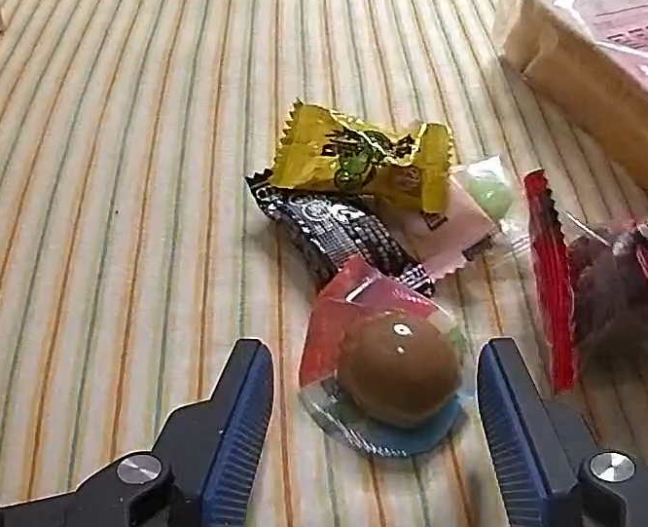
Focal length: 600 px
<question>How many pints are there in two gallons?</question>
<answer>16 pints</answer>
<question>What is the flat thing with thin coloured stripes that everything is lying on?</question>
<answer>A striped cloth</answer>
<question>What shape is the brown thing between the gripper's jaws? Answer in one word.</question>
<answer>Round</answer>
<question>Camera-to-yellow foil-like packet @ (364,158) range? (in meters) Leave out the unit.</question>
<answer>0.156</answer>
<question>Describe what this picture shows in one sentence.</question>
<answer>A gripper with two dark jaws is positioned around a shiny brown ball in a clear, colourful wrapper, with several other small wrapped packets nearby on a striped cloth.</answer>
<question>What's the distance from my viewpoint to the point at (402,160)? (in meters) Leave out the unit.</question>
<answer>0.155</answer>
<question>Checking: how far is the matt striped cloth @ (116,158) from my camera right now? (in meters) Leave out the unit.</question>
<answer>0.167</answer>
